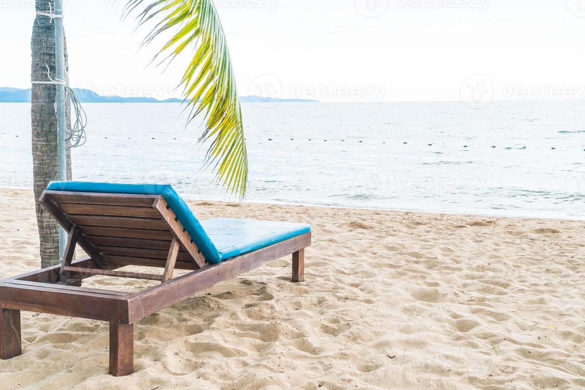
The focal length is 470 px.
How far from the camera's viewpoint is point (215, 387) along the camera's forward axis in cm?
229

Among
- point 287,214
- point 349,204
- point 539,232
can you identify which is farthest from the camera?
point 349,204

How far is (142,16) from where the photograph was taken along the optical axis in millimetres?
2367

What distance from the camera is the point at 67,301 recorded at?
240 cm

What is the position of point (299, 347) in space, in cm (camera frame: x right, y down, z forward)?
(4, 91, 281)

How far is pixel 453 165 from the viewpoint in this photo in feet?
61.3

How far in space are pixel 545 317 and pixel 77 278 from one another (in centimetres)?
318

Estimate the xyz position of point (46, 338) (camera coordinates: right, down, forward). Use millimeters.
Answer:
(-1493, 868, 2863)

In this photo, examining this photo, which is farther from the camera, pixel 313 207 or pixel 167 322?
pixel 313 207

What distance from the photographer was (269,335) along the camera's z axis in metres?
2.97

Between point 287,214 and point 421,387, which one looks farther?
point 287,214

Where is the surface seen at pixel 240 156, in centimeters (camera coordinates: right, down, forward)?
(-34, -25, 307)

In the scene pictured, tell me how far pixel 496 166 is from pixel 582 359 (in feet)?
52.6

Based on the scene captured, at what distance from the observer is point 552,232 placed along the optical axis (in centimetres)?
621

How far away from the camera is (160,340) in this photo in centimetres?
284

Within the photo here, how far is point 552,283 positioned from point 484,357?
1.83 m

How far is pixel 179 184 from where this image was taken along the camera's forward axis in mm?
13180

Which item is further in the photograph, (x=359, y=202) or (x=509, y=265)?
(x=359, y=202)

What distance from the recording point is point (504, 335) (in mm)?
2953

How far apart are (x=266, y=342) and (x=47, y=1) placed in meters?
2.93

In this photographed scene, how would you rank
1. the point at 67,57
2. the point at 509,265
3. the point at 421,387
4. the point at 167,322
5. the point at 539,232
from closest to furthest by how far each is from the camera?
the point at 421,387, the point at 167,322, the point at 67,57, the point at 509,265, the point at 539,232

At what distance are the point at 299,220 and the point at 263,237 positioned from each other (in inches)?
147

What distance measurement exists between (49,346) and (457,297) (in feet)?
9.42
